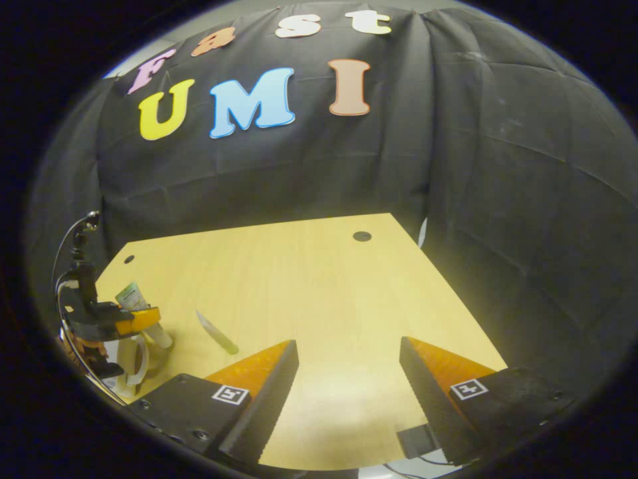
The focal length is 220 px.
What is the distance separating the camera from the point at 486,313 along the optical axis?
57.2 cm

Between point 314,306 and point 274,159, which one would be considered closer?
point 314,306

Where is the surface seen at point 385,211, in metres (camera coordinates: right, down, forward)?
(0.282, -0.140, 0.878)

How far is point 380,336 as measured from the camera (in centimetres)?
29.8

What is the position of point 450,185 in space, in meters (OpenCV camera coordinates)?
(0.512, -0.248, 0.707)

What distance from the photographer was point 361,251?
0.52 metres

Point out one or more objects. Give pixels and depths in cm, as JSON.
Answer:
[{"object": "thin tube", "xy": [217, 332], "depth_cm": 25.5}]

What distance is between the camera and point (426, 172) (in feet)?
2.60

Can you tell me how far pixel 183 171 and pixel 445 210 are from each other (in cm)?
110.9

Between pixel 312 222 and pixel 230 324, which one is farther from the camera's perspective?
pixel 312 222

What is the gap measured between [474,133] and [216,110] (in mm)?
1005

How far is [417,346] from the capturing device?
118 millimetres

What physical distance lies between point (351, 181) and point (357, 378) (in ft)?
2.50

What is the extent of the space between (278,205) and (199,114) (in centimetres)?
60.0

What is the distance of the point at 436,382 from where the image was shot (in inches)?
2.82

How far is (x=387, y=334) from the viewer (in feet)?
0.98

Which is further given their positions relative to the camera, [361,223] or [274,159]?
[274,159]

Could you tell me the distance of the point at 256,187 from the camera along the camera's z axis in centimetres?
79.3
